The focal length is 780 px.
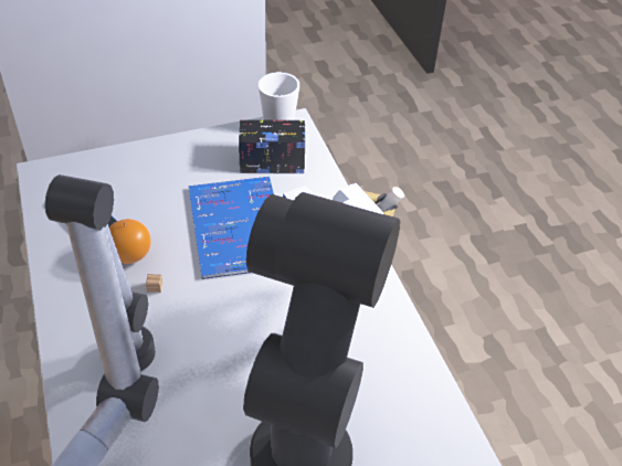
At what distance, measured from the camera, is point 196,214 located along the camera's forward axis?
4.524ft

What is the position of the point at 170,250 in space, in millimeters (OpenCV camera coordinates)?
(-241, 29, 1331)

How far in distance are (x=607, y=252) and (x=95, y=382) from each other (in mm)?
1832

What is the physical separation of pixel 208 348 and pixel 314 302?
14.76 inches

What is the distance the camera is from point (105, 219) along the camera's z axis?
0.905 meters

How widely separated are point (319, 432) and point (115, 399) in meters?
0.253

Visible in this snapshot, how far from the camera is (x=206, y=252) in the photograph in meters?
1.317

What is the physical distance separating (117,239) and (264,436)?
1.380 feet

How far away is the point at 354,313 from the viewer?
0.887m

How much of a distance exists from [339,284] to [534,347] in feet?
4.962

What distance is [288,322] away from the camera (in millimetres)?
898

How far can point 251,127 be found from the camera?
1446 mm

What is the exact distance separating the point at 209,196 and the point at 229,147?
0.499ft

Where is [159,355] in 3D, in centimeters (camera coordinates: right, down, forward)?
(-23.1, 18.7, 118.0)

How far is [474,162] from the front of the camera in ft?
9.048

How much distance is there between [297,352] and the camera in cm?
88.7

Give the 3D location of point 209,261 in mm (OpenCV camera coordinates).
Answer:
(-171, 47, 1304)

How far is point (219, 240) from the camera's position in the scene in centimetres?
133.8
